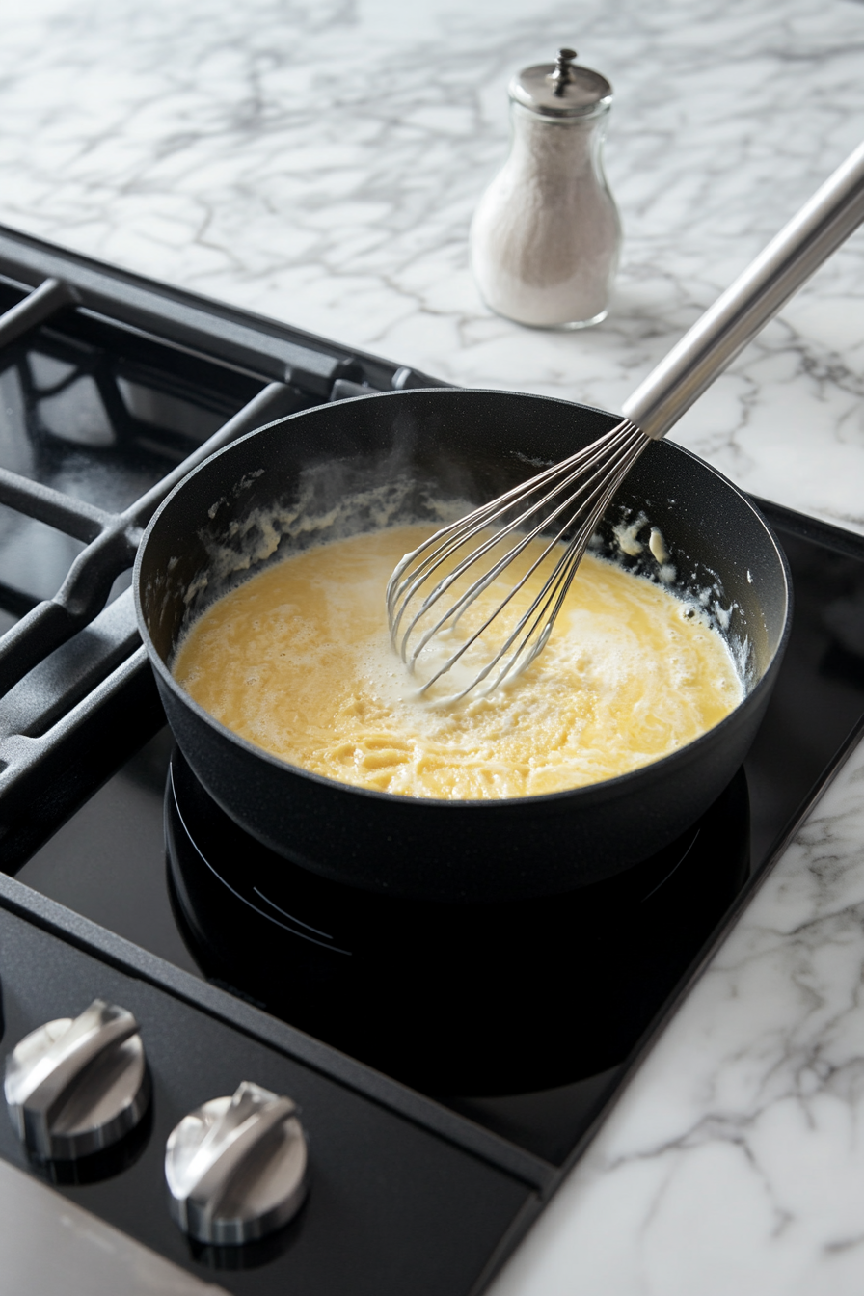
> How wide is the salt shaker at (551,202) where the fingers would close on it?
6.1 centimetres
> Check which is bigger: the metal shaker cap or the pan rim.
The pan rim
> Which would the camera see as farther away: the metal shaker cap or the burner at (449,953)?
The metal shaker cap
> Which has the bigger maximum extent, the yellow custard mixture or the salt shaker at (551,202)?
The yellow custard mixture
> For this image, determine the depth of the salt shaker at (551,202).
86.3 centimetres
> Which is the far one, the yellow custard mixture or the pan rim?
The yellow custard mixture
